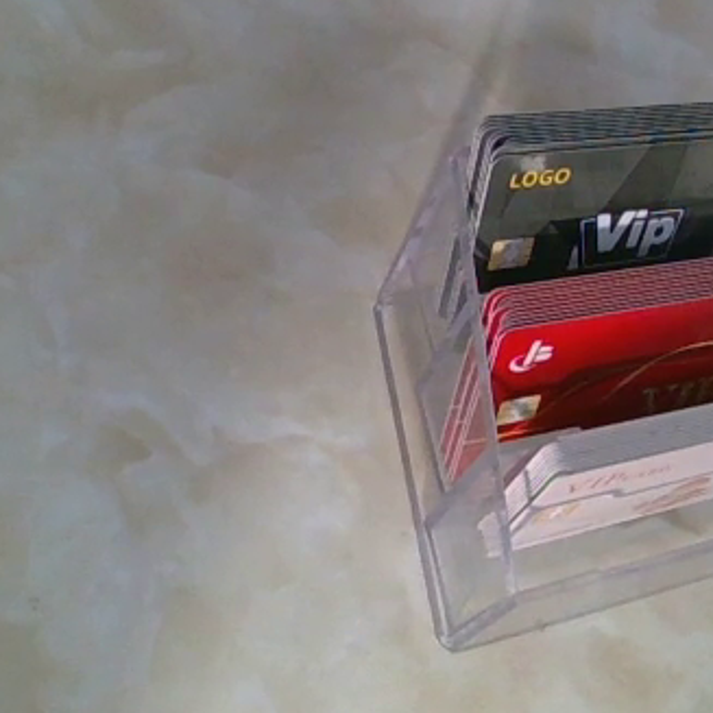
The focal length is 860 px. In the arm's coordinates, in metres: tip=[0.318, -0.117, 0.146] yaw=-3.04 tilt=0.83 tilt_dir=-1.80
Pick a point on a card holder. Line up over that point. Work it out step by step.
Card holder: pixel (557, 526)
Where the gripper would land: (185, 531)
Gap right in the image: about 0.092 m
Gap up in the image: about 0.002 m
Image right, in the arm's axes = (cos(yaw), sin(yaw)) = (cos(-3.04), sin(-3.04)) = (-0.995, -0.101)
Image up, in the arm's axes = (-sin(yaw), cos(yaw)) = (0.101, -0.995)
Move = gap right * image right + gap up * image up = 0.092 * (-0.995, -0.101) + 0.002 * (0.101, -0.995) = (-0.091, -0.011) m
Goal = tip + move = (0.318, -0.117) + (-0.091, -0.011) = (0.227, -0.128) m
Distance to move = sqrt((-0.091)^2 + (-0.011)^2) = 0.092 m
Lined up before moving (within 0.02 m)? 0.092 >= 0.02, so no
